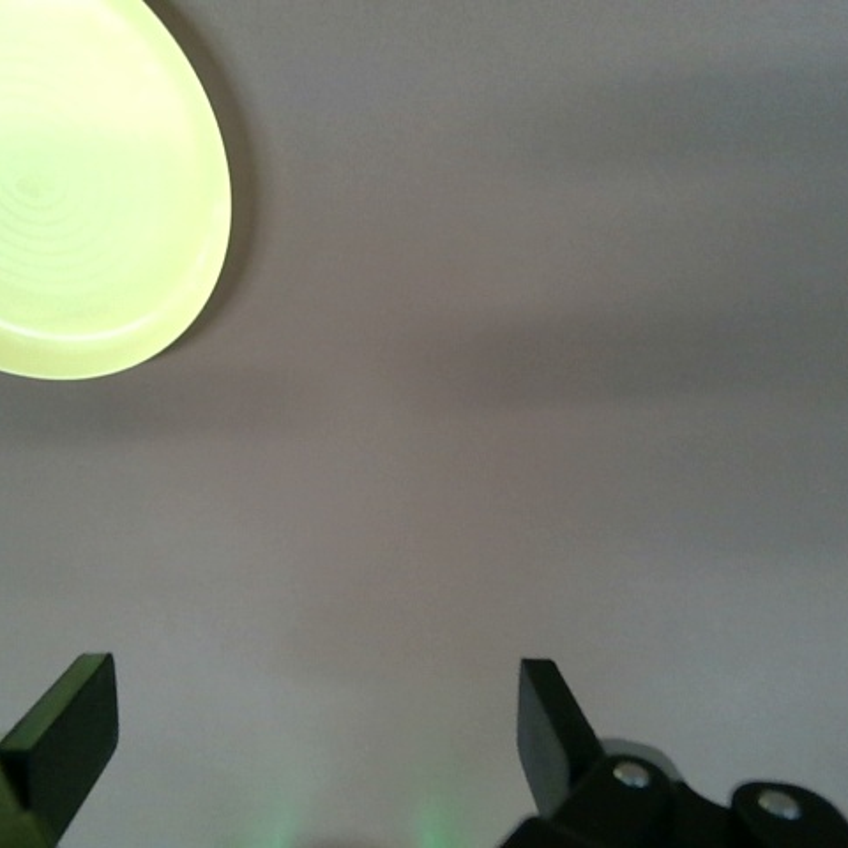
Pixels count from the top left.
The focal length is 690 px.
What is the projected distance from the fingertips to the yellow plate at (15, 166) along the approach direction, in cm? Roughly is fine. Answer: 14
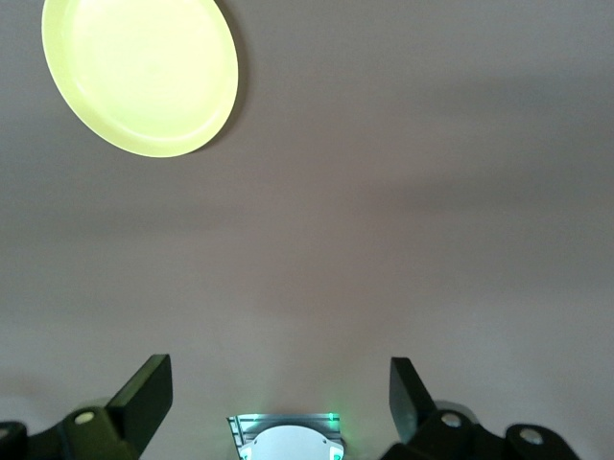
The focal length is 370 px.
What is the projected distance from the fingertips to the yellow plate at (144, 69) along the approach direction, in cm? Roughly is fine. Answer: 23
